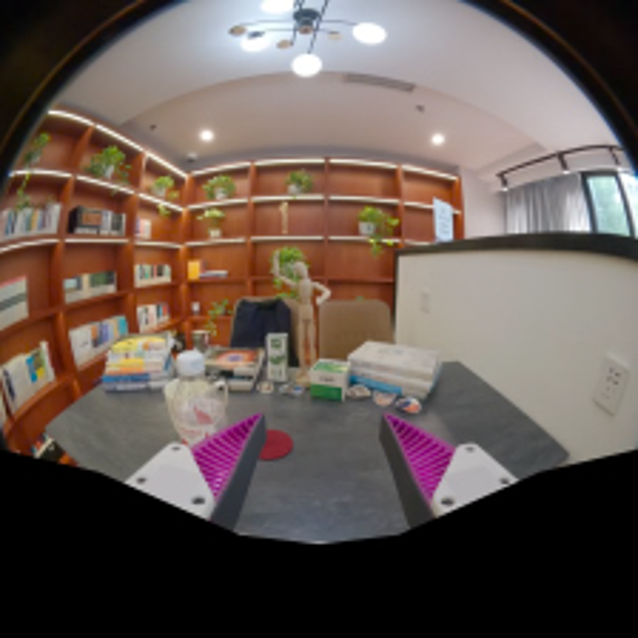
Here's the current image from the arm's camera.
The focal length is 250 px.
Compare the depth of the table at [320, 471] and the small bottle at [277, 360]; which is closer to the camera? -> the table
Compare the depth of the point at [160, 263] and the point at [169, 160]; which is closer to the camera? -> the point at [169, 160]
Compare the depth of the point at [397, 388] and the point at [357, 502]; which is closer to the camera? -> the point at [357, 502]
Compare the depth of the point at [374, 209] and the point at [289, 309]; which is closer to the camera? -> the point at [289, 309]
